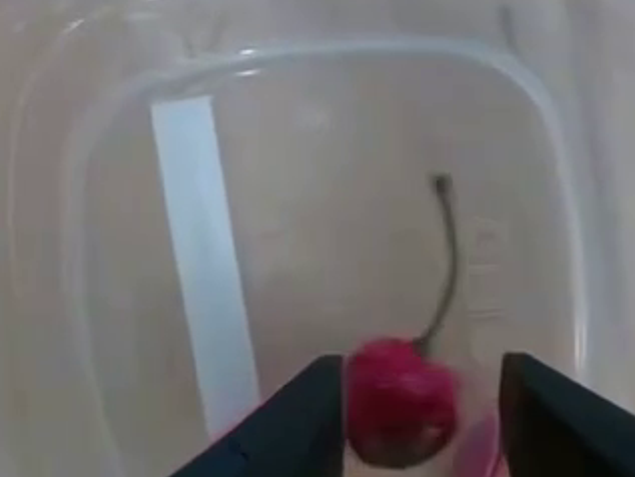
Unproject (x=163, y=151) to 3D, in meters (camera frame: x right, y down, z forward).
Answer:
(-0.031, -0.018, 0.138)

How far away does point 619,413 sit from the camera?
0.078 meters

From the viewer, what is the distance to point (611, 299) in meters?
0.131

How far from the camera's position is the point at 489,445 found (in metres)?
0.127

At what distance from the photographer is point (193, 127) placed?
0.137m

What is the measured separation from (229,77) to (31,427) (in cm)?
8.4

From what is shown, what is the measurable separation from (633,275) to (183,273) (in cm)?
9.3

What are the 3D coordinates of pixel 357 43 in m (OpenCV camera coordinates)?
(0.008, -0.039, 0.134)

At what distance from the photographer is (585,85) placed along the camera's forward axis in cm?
13.0

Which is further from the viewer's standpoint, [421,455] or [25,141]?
[25,141]

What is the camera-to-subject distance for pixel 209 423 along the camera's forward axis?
13.9 cm

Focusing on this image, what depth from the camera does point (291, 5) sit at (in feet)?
0.442

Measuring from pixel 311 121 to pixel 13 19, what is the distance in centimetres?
6.4

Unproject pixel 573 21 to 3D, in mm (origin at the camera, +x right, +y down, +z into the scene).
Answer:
(52, -44, 130)

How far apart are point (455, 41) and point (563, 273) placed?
0.172ft

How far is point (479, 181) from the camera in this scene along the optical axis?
13.2cm

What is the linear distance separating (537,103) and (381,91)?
0.104 feet

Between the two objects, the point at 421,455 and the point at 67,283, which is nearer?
the point at 421,455

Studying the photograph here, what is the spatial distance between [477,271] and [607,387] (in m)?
0.037

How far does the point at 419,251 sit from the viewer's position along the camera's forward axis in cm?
13.4
